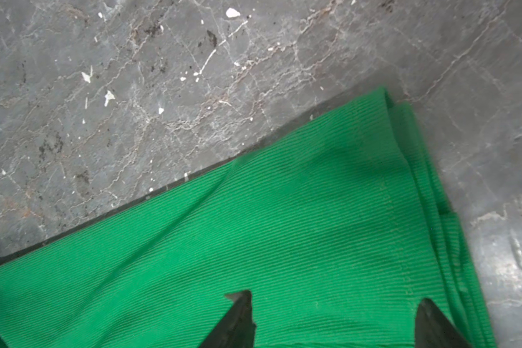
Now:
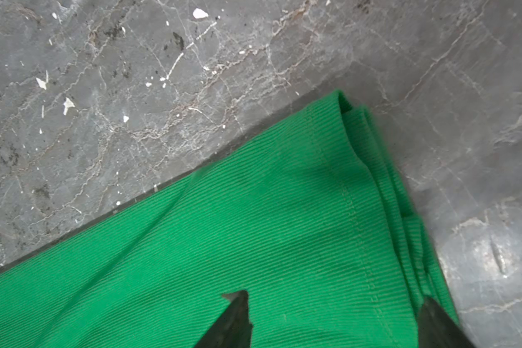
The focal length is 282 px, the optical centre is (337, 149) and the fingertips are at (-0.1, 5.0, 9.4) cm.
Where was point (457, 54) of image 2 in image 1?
[478, 52]
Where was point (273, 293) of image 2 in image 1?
[307, 280]
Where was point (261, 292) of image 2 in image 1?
[295, 278]
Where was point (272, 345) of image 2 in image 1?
[301, 331]
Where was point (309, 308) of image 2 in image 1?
[341, 297]
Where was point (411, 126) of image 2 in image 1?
[432, 121]
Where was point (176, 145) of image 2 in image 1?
[206, 136]
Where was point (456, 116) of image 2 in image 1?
[476, 112]
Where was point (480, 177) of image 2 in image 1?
[500, 172]
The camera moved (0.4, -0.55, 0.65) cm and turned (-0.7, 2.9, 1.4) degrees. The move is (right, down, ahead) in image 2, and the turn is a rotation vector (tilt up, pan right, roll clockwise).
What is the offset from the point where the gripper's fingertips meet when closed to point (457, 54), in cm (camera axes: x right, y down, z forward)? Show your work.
Match in image 1: (478, 52)
Lens distortion: small
Corrected for the turn = (478, 52) rotated by (0.7, -2.9, -1.4) degrees = (459, 47)
Shift in y = 47 − 54 = -7 px, too small to triangulate
Estimated depth ≈ 12.7 cm
Right of the camera ≈ 5.4 cm
Down from the camera ≈ -4.0 cm
From the fingertips = (right, down, depth) − fingertips = (5.4, -4.0, 12.7) − (-0.1, 5.0, 9.4) = (5.5, -9.0, 3.3) cm
Between the fingers? no
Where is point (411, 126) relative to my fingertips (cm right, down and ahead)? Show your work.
Match in image 1: (432, 121)
Lens distortion: small
Corrected for the turn = (432, 121) rotated by (0.7, -2.9, -1.4) degrees = (416, 116)
Shift in y = 116 − 126 = -10 px
Pixels from centre = 116 − 149 = -33 px
Depth = (focal length × move down − pixels from centre × move ahead) / shift = (282 × (-0.55) − (-33) × 0.65) / (-10) = (-155.1 − (-21.45)) / (-10) = -133.65 / (-10) = 13.4 cm
Right of the camera = (x − centre x) × depth / focal length = (411 − 337) × 13.4 / 282 = 3.5 cm
Down from the camera = (y − centre y) × depth / focal length = (126 − 149) × 13.4 / 282 = -1.1 cm
From the fingertips = (right, down, depth) − fingertips = (3.5, -1.1, 13.4) − (-0.1, 5.0, 9.4) = (3.6, -6.1, 4.0) cm
Between the fingers? no
